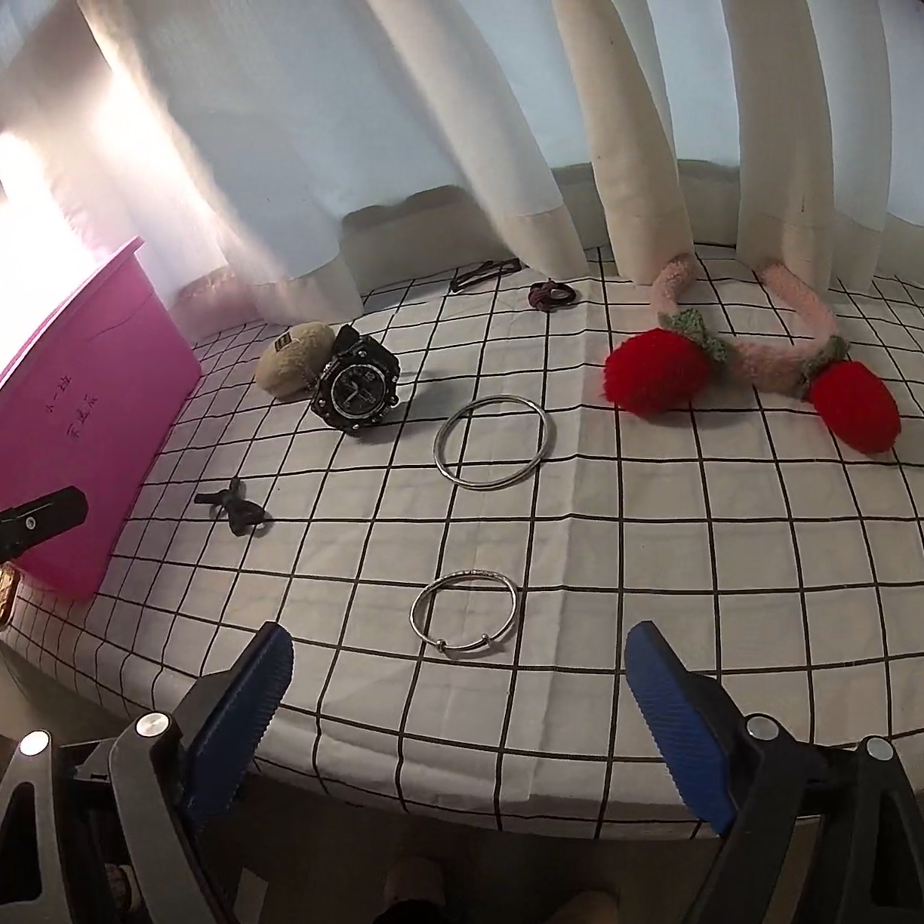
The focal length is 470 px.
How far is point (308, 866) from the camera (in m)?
0.775
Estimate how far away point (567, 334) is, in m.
0.316
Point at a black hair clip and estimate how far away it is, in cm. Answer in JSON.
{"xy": [244, 515], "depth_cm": 30.1}
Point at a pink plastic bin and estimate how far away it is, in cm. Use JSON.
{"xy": [85, 403], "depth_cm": 30.3}
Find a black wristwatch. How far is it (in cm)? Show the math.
Position in the image: (353, 393)
Edge pixels: (342, 430), (378, 342)
Size in pixels = sqrt((378 - 342)**2 + (430 - 342)**2) = 95 px
Physical size ~ 6.5 cm
Depth = focal length * physical size / size in pixels = 470 * 6.5 / 95 = 32.2 cm
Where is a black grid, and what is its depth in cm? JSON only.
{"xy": [853, 594], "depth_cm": 16.7}
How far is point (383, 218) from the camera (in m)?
0.387
